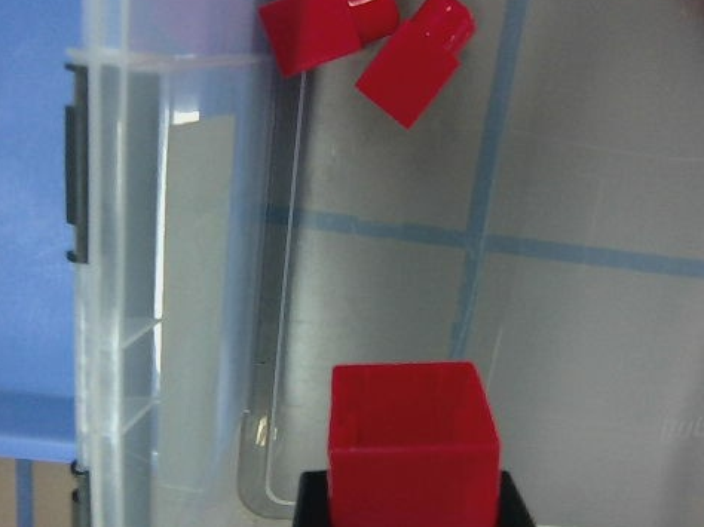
Q1. how far is the surface at <630, 293> from the surface at <663, 443> in real life
Give it in mm. Use a full sentence.
A1. The surface at <663, 443> and the surface at <630, 293> sit about 96 mm from each other.

Q2. At which pixel can you see a red block, and how far away, in mm?
A2. <410, 477>, 130 mm

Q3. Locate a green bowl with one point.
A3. The camera can't see the green bowl from here.

